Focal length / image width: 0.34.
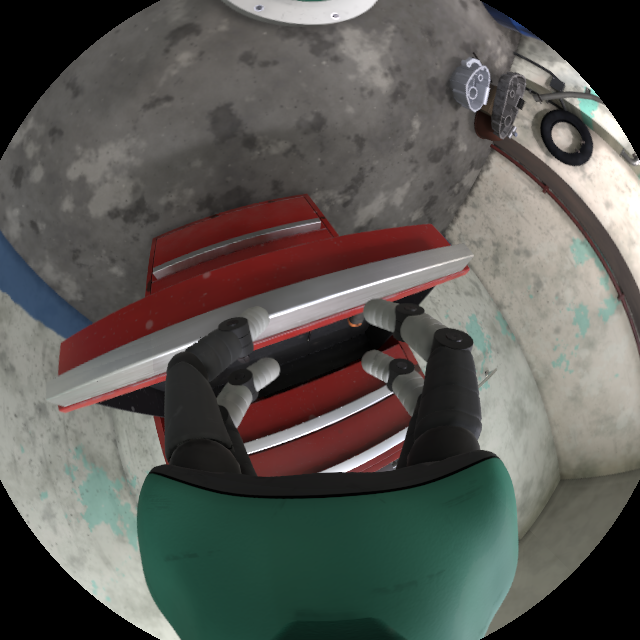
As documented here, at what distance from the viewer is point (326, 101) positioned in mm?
463

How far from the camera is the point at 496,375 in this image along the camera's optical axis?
1.00m

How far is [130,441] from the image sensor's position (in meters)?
0.66

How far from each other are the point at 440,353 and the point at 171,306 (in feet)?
0.79

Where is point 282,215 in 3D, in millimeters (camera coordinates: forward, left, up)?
(726, 139, 387)

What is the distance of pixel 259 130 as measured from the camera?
1.627 feet

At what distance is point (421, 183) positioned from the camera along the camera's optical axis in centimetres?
96.0

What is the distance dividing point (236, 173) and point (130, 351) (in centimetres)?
74.0

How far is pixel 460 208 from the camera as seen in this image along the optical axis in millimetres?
1264

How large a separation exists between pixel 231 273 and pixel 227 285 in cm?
1.6

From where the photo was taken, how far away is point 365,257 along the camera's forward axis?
9.74 inches

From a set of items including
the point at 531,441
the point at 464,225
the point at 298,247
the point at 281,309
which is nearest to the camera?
the point at 281,309

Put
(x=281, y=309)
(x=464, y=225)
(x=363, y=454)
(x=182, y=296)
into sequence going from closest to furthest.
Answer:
(x=281, y=309)
(x=182, y=296)
(x=363, y=454)
(x=464, y=225)

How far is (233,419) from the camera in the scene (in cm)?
9.7

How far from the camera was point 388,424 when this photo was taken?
0.44 m

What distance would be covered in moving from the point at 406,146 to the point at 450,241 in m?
1.05

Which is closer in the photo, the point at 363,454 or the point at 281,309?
the point at 281,309

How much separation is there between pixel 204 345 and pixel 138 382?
15.7 centimetres

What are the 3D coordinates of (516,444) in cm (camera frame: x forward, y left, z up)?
(78.6, -124.2, -78.7)

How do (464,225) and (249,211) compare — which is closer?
(249,211)

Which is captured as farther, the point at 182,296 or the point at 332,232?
the point at 332,232

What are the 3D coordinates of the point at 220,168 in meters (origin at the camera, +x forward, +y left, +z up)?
(0.562, 0.345, 0.525)

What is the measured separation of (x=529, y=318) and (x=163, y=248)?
2084 mm
